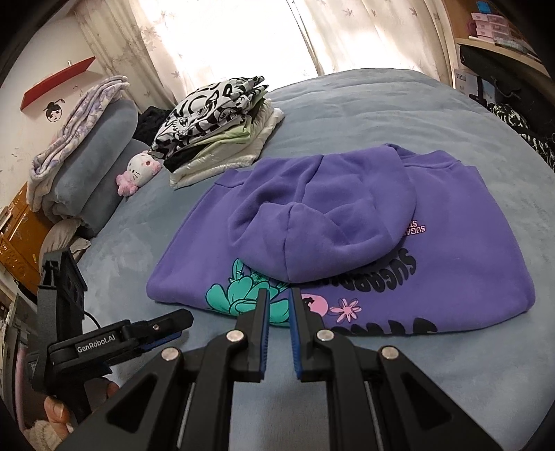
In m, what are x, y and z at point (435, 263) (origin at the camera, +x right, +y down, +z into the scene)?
(0.162, 0.025, 0.176)

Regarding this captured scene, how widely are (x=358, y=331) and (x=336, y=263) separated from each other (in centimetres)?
6.4

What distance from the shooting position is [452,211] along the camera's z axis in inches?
8.07

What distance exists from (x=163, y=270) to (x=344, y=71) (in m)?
1.30

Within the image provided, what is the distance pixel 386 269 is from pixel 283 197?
16.0cm

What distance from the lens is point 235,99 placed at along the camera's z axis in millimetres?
414

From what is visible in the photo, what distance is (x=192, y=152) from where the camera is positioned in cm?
47.8

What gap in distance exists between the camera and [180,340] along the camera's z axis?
0.22 m

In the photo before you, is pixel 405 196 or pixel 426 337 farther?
pixel 405 196

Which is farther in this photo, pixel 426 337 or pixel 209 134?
pixel 209 134

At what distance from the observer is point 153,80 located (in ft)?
3.31

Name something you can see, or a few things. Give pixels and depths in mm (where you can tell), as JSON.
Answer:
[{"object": "grey bolster pillows", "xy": [94, 167]}, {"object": "pale blue plush blanket", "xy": [364, 104], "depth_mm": 512}, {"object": "hood", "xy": [312, 222], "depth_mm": 190}, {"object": "black-and-white patterned garment", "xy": [215, 115], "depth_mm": 402}]

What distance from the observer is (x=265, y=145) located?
0.52 metres

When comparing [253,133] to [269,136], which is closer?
[253,133]

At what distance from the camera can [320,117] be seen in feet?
1.76

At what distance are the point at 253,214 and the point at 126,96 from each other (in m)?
1.79

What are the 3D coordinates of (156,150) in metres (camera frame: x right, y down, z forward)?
(-0.329, -0.240, 0.469)

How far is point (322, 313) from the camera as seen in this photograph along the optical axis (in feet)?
0.58
